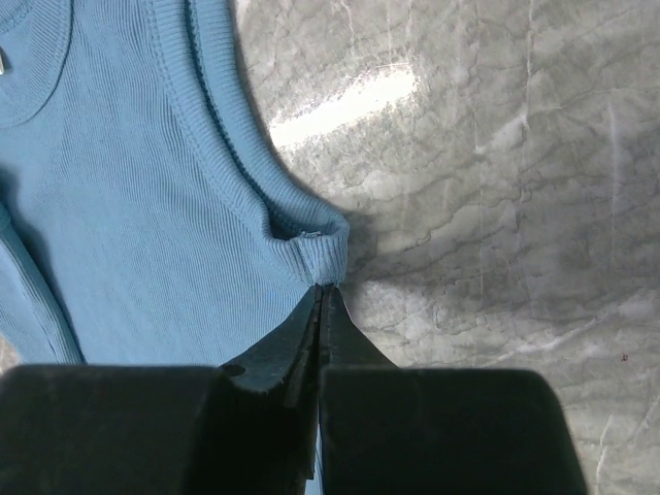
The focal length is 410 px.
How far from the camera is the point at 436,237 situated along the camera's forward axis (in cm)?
14.1

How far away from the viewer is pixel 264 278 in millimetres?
174

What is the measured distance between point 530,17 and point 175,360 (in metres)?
0.22

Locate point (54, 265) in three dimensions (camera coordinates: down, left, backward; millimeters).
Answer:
(12, 165, -232)

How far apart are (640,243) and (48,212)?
266 mm

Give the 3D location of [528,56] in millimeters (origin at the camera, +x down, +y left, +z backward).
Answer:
(-52, -52, -110)

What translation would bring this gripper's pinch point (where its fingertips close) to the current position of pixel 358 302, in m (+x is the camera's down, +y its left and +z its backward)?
(0.005, -0.014, -0.015)

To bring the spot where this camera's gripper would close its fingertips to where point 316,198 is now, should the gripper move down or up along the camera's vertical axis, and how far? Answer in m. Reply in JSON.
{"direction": "up", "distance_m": 0.036}

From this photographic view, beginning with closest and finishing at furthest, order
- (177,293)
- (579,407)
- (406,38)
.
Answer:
(406,38), (579,407), (177,293)

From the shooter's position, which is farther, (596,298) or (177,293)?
(177,293)

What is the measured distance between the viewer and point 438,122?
0.13 meters

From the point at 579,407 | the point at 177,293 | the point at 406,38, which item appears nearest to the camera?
the point at 406,38

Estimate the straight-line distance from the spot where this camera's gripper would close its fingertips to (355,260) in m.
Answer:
0.02

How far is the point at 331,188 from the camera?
15.0 centimetres

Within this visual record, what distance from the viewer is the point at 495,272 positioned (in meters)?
0.14

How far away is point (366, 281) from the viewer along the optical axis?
15.9cm

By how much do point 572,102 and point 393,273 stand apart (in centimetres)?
7.9

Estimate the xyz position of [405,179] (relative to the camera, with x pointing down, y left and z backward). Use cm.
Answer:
(-2.2, -2.3, -13.8)

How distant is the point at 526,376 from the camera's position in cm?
3.3

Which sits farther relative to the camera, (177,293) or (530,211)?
(177,293)

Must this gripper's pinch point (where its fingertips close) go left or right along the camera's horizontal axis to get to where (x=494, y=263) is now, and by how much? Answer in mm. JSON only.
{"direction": "right", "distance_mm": 58}

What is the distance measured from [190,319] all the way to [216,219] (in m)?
0.06

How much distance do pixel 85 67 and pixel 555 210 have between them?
19.5 cm

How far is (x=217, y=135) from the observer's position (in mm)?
157

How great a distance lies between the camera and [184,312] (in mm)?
203

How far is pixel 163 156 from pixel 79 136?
52mm
